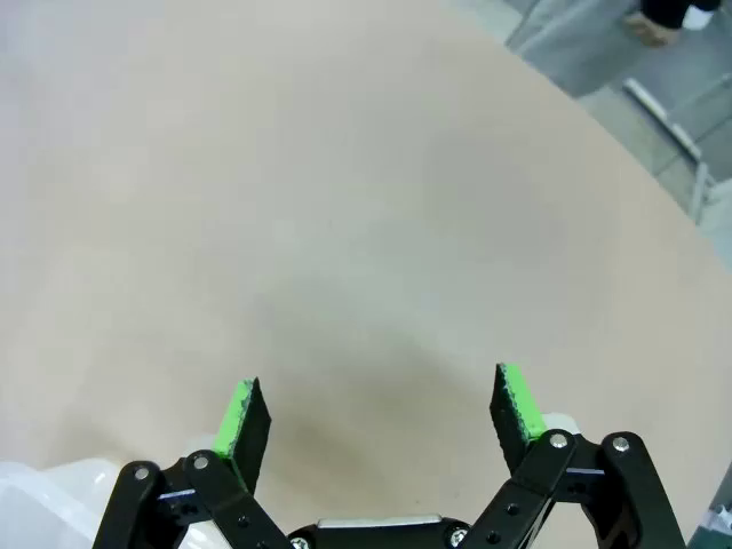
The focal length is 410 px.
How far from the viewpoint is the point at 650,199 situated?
0.29m

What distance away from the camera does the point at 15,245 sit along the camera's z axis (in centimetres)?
21.8

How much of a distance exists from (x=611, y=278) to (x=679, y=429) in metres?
0.16

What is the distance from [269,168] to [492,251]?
0.15 meters

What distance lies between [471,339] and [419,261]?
59 mm

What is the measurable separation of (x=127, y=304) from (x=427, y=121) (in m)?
0.23

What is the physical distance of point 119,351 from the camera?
22.4cm

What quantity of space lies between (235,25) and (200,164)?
0.12 m

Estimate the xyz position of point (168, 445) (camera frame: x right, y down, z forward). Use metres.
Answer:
(-0.121, 0.100, 0.222)

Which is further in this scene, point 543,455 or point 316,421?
point 316,421

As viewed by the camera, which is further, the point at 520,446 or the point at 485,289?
the point at 485,289

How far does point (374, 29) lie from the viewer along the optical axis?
0.27 m

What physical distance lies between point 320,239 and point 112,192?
144mm

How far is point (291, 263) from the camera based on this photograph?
0.24 metres

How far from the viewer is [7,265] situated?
0.22 meters

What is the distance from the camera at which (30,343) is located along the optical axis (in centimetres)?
21.4

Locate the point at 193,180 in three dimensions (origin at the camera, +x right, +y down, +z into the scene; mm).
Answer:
(-109, -65, 241)

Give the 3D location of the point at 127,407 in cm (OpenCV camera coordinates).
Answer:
(-14.8, 7.7, 22.1)

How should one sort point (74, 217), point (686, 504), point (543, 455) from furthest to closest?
point (686, 504), point (74, 217), point (543, 455)

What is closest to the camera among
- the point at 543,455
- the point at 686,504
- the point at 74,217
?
the point at 543,455

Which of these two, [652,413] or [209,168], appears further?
[652,413]

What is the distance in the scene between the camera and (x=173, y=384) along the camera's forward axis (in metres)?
0.23

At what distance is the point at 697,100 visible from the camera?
125.2 cm
